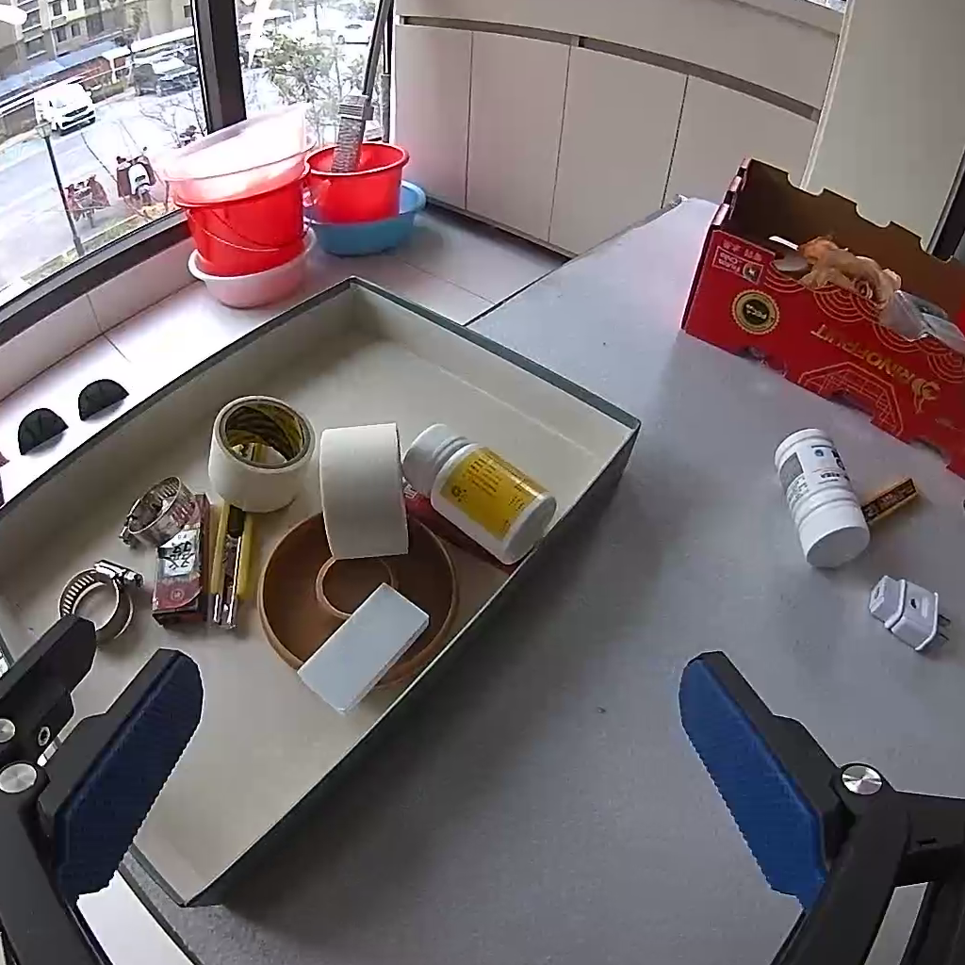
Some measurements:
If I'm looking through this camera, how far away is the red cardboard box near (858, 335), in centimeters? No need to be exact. Roughly 31 centimeters.
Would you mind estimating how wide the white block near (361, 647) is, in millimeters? It measures about 24 millimeters.
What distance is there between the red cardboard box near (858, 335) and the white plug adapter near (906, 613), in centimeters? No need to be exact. 19 centimeters or so.
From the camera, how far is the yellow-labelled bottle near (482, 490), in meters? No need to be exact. That's 0.23 meters.
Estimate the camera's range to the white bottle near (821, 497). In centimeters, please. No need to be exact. 25 centimeters or so.
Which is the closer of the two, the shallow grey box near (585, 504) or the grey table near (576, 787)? The grey table, it seems.
